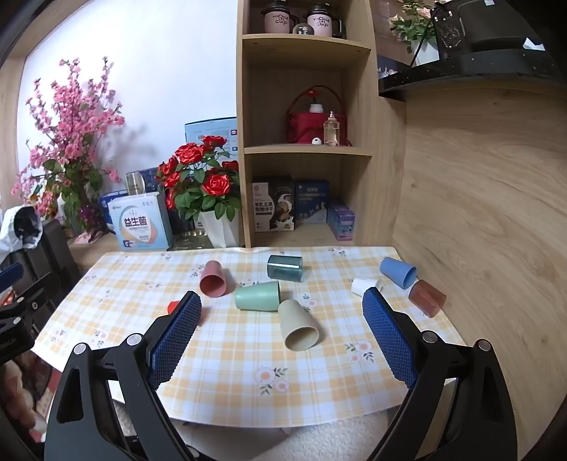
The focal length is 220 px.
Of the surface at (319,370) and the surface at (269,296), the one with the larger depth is the surface at (269,296).
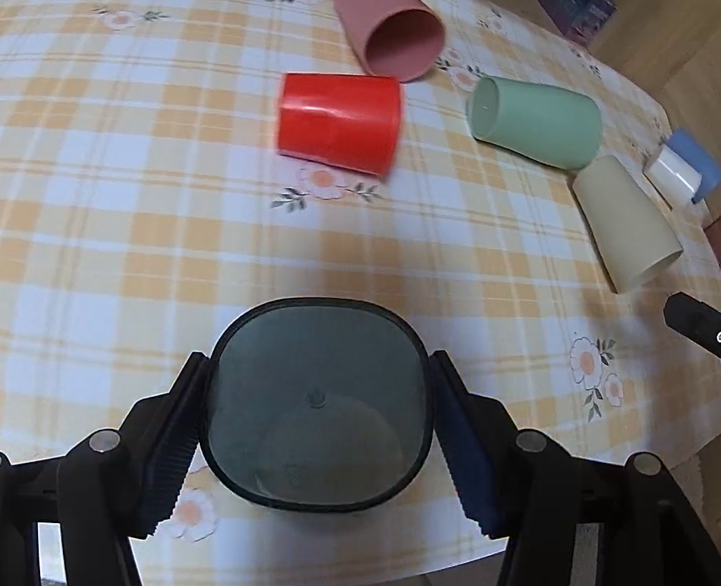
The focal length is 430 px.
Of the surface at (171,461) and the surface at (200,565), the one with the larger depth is the surface at (200,565).
